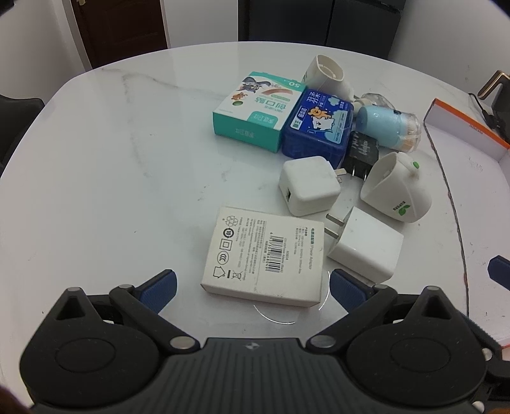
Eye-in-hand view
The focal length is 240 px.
Q: Is it true or false that the white USB charger cube at [308, 186] lies on the side of the light-blue cap at [387, 127] opposite the left?
A: False.
Q: With x increasing to the right across the image, is the x-coordinate of the white USB charger cube at [308, 186] less than that of the light-blue cap at [387, 127]?
A: Yes.
Q: If this photo were cut into a left photo and a right photo, which one, left or right, would the black plug adapter mostly be missing from?
A: Left.
